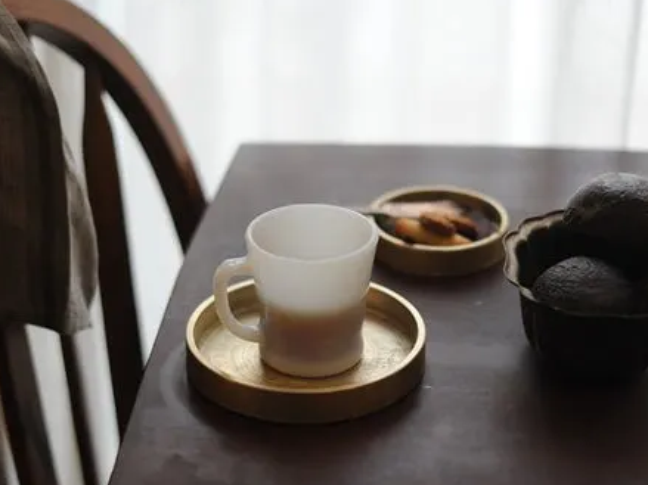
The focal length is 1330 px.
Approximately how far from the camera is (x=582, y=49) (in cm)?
154

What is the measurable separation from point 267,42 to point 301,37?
0.04 metres

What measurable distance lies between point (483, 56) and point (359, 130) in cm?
17

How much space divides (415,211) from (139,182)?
0.64 m

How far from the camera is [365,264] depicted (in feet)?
2.88

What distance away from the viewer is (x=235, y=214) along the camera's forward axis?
3.69 ft

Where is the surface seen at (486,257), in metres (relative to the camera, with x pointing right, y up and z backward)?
(0.13, -0.01, -1.04)

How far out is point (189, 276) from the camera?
3.36 ft

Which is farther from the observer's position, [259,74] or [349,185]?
[259,74]

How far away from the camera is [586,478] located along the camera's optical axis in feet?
2.61

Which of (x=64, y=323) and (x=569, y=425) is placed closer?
(x=569, y=425)

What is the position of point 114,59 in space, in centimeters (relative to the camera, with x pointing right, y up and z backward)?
(-19, 16, -118)

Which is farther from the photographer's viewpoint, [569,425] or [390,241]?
[390,241]

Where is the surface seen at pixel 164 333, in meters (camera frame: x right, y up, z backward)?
(-0.11, -0.07, -0.95)

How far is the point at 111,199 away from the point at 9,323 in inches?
8.0

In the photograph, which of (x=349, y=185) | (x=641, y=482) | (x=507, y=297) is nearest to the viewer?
(x=641, y=482)

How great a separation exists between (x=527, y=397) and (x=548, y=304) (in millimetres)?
63

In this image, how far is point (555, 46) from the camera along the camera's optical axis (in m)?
1.54

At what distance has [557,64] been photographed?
1548 mm

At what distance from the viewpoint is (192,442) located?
0.83 metres

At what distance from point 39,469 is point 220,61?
25.2 inches

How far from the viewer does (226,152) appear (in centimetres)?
163

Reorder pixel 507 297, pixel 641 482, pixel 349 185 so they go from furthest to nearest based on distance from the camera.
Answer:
pixel 349 185
pixel 507 297
pixel 641 482
